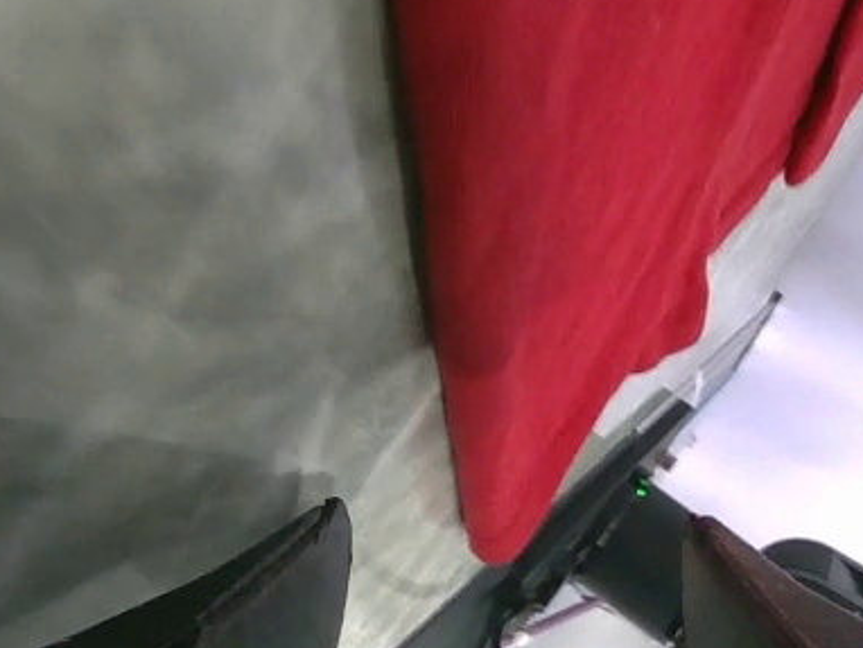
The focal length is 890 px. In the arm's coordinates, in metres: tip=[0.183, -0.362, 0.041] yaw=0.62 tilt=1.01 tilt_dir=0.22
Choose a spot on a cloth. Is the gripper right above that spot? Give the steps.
Cloth: pixel (633, 46)
Where the gripper would land: (375, 433)
Gap right in the image ≈ 0.063 m
Gap up in the image ≈ 0.041 m
Image right, in the arm's axes = (cos(yaw), sin(yaw)) = (cos(0.62), sin(0.62)) = (0.814, 0.581)
Image up, in the arm's axes = (-sin(yaw), cos(yaw)) = (-0.581, 0.814)
Move = gap right × image right + gap up × image up = 0.063 × (0.814, 0.581) + 0.041 × (-0.581, 0.814) = (0.027, 0.070) m
Goal = tip + move = (0.183, -0.362) + (0.027, 0.070) = (0.210, -0.292) m
Distance to move = √(0.027² + 0.070²) = 0.075 m
Lined up (within 0.02 m)? 0.075 ≥ 0.02, so no
